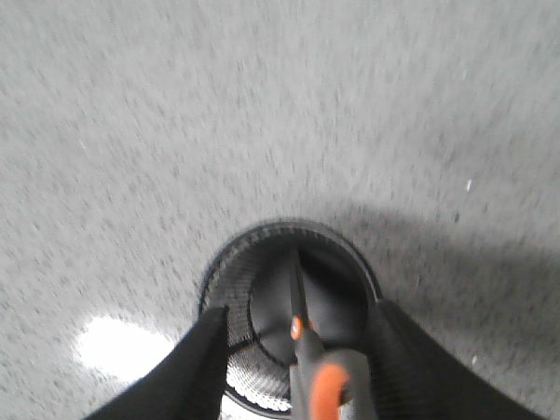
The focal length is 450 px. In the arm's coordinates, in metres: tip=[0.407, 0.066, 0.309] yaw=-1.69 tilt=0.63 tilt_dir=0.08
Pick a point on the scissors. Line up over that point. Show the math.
Scissors: at (326, 392)
Spot straight below the gripper: (318, 335)
Offset right in the picture ≈ 0.007 m
Offset up in the picture ≈ -0.012 m
Picture right, in the arm's axes = (cos(yaw), sin(yaw)) = (cos(-1.69), sin(-1.69)) = (-0.119, -0.993)
Picture up, in the arm's axes = (-sin(yaw), cos(yaw)) = (0.993, -0.119)
Move = offset right · picture right + offset up · picture up = 0.007 · (-0.119, -0.993) + (-0.012) · (0.993, -0.119) = (-0.013, -0.006) m
Goal = tip + move = (0.407, 0.066) + (-0.013, -0.006) = (0.394, 0.060) m
Length of the move = √((-0.013)² + (-0.006)²) = 0.014 m
Lined up to begin with (within 0.02 m)? 0.014 < 0.02, so yes
